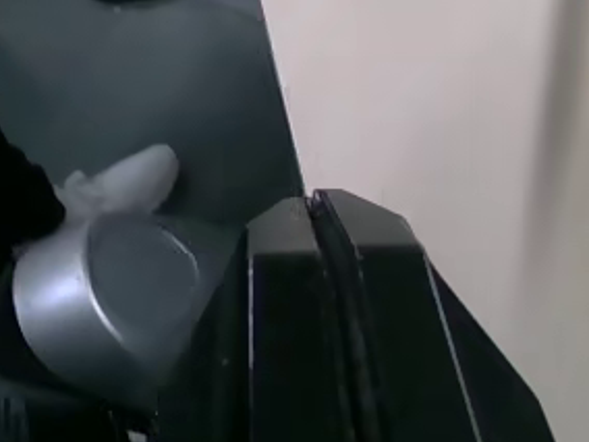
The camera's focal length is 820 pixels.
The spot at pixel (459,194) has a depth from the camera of 7.4 inches.
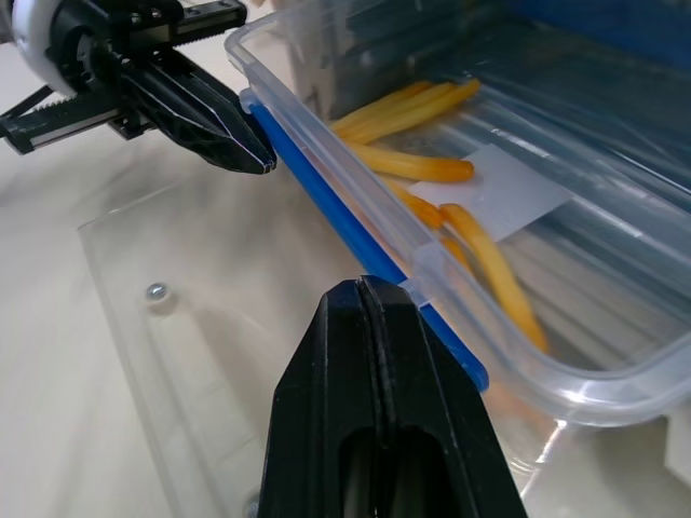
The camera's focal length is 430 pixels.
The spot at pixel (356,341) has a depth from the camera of 2.7 inches.
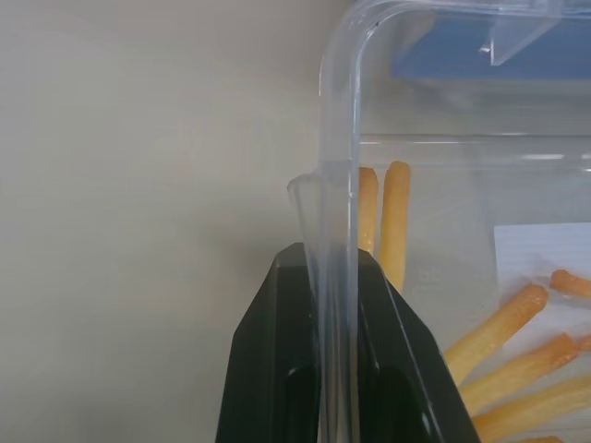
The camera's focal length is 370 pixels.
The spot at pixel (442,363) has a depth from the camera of 2.4 inches.
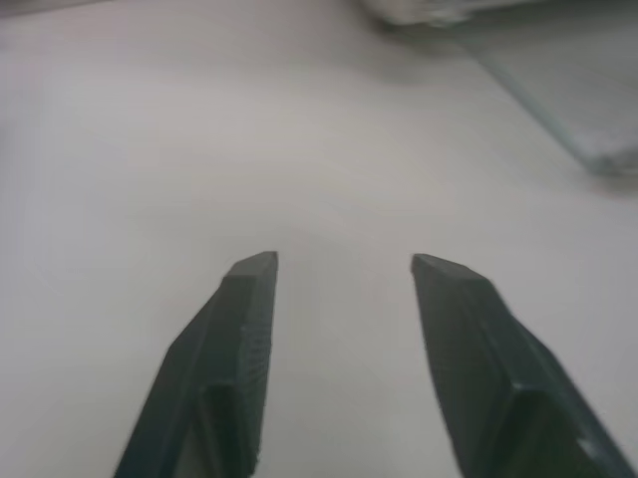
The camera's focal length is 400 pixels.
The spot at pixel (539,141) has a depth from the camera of 7.8 inches.
